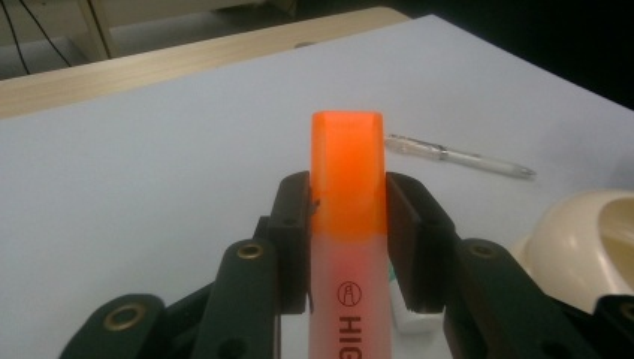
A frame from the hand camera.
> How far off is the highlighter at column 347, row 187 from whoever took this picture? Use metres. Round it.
0.08
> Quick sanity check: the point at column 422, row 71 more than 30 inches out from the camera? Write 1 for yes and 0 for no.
0
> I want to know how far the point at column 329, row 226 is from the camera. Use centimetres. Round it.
8
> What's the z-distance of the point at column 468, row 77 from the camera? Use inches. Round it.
16
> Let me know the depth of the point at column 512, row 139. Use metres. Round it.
0.34
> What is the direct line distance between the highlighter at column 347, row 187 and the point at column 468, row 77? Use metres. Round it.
0.41
